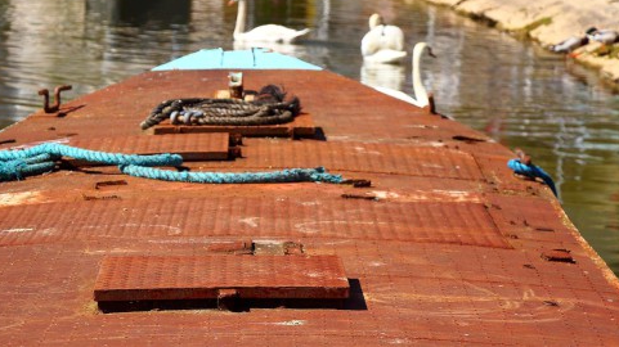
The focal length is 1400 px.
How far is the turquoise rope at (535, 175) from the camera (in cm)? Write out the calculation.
Edge pixels: (507, 161), (556, 188)
Real size ~ 36.3 cm
Size in the image = sqrt((556 - 507)**2 + (188 - 161)**2) = 56 px
Depth = focal length * real size / size in the image = 1400 * 36.3 / 56 = 907.5 cm
